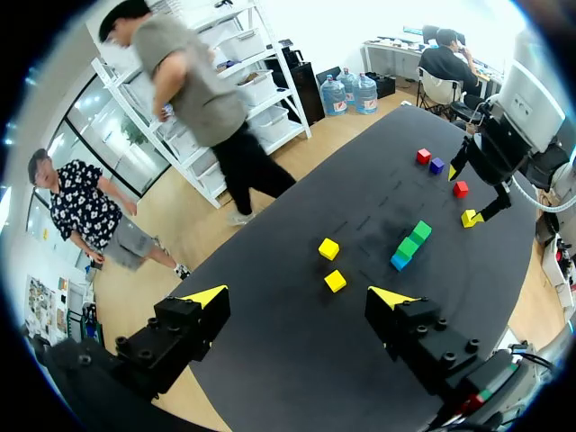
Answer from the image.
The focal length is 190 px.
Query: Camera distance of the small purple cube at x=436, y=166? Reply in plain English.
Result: The small purple cube at x=436, y=166 appears at a camera distance of 38.5 centimetres.
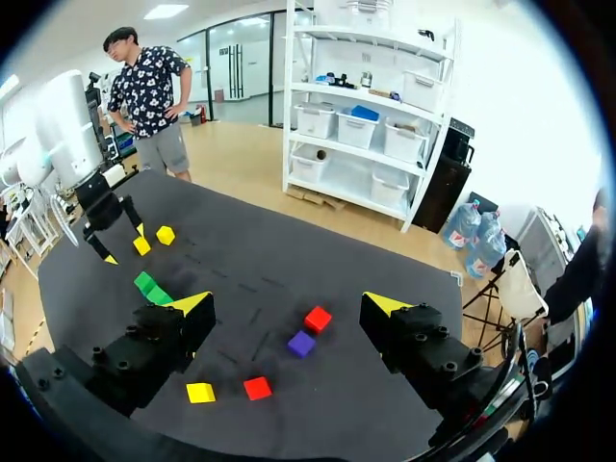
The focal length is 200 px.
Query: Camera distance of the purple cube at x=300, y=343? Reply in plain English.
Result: The purple cube at x=300, y=343 appears at a camera distance of 25.8 centimetres.
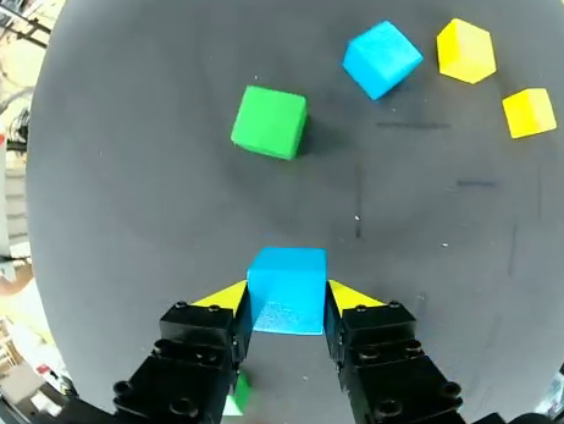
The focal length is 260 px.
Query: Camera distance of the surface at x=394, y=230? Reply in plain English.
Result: The surface at x=394, y=230 appears at a camera distance of 14.3 centimetres.
